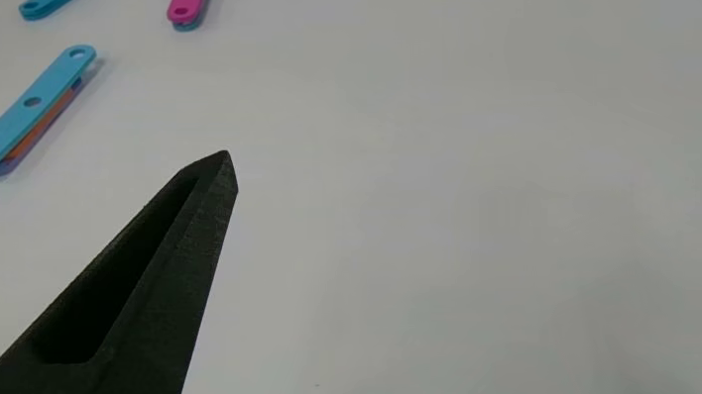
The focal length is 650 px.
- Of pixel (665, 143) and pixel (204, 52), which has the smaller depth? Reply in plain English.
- The nearer one is pixel (665, 143).
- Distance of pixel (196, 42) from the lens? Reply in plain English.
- 44.5 cm from the camera.
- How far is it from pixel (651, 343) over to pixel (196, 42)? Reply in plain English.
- Around 33.9 cm.
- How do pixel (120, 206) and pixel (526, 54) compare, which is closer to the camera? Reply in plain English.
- The closer one is pixel (120, 206).
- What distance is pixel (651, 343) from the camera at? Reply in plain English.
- 24.8 cm from the camera.
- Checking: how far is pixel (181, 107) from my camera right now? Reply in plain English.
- It's 39.3 cm away.
